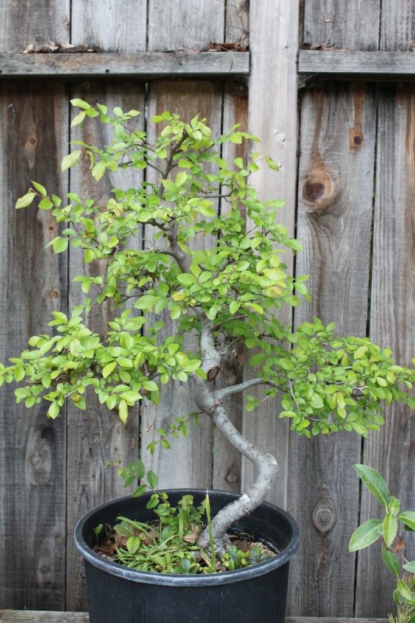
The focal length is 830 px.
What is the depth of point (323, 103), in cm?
149.8
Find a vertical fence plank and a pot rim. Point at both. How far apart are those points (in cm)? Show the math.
Vertical fence plank: pixel (341, 305), depth: about 150.5 cm
Pot rim: pixel (187, 578), depth: about 114.5 cm
Offset in the image plane: about 46.3 cm
Depth offset = 150.5 - 114.5 = 36.0 cm
Total distance = sqrt(offset in the image plane^2 + depth offset^2) = sqrt(46.3^2 + 36.0^2) = 58.6 cm
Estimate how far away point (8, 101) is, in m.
1.520
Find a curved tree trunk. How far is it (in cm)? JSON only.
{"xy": [233, 437], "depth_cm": 131.0}
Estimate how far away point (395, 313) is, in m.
1.502
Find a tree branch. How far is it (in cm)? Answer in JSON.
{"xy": [244, 387], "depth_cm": 134.0}
